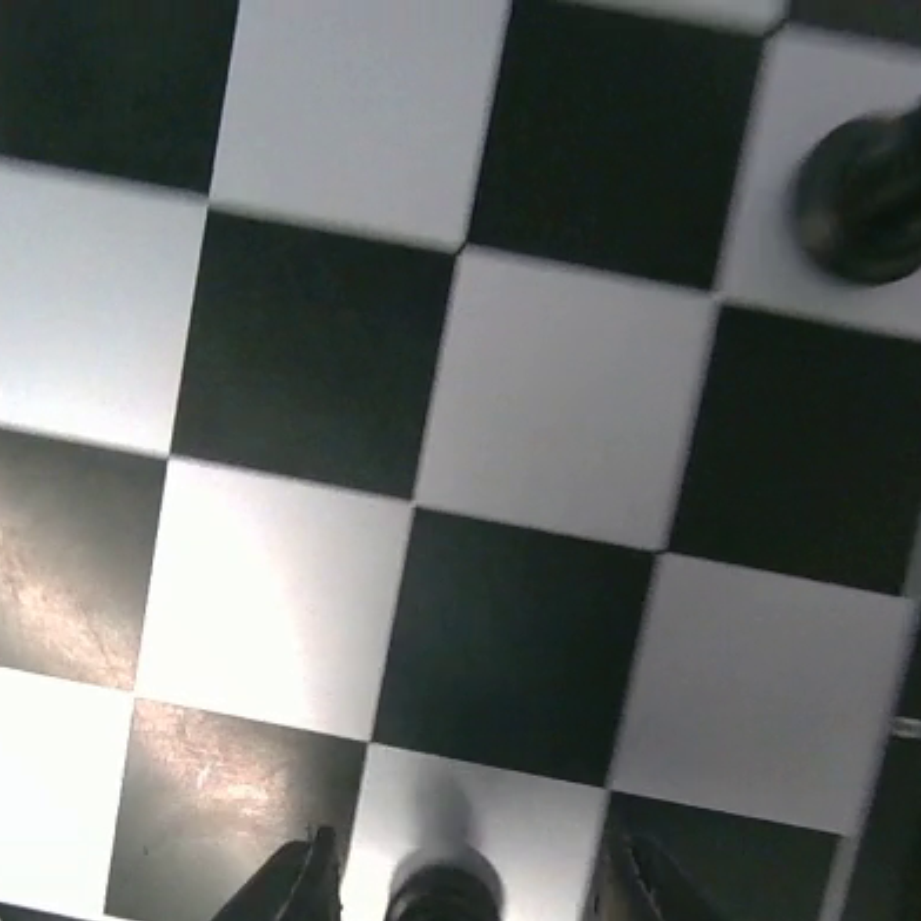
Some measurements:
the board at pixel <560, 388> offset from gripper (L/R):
right 1.1 centimetres
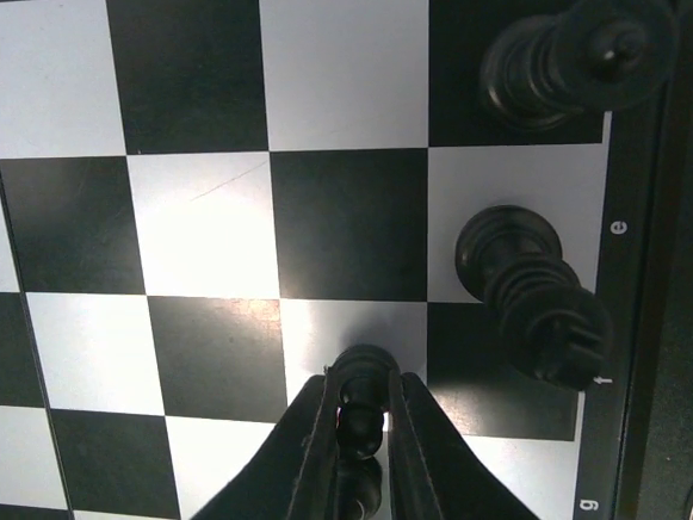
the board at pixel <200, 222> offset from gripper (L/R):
left 3.5 centimetres
